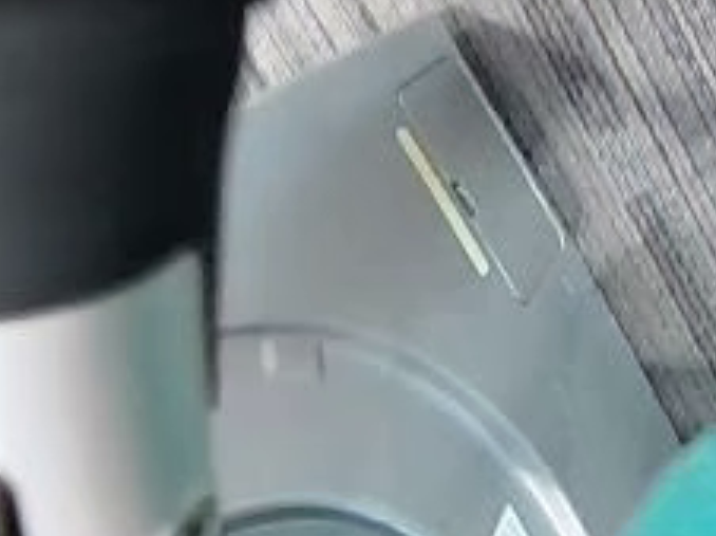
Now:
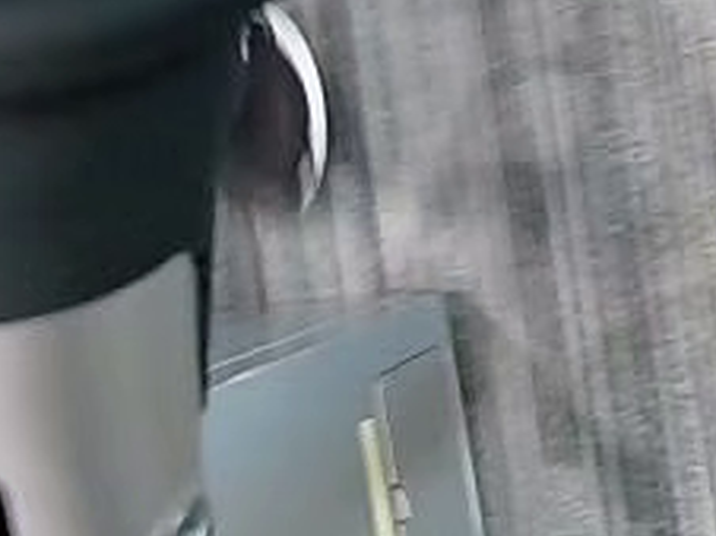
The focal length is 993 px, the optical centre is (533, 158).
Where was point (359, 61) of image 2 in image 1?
out of view
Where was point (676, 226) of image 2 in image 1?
out of view
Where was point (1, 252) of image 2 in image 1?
on the gripper
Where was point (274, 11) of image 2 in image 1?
out of view
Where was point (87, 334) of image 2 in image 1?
on the gripper
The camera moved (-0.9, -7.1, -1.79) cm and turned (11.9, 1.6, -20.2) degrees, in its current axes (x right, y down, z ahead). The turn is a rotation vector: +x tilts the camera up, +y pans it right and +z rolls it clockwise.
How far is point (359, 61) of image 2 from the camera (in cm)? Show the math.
Same point in image 1: out of view, so can't triangulate
Depth by eye ≈ 64.8 cm
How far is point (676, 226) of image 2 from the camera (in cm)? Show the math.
Same point in image 1: out of view, so can't triangulate
Depth by eye ≈ 60.1 cm
